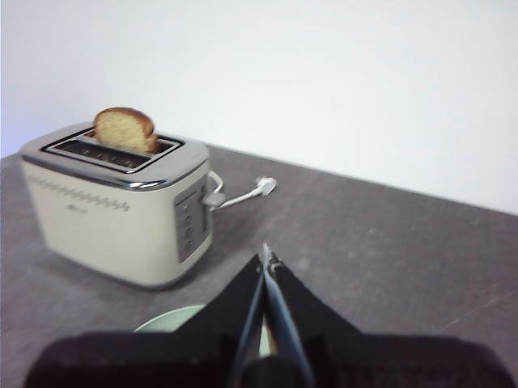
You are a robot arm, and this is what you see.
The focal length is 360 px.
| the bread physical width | 58 mm. |
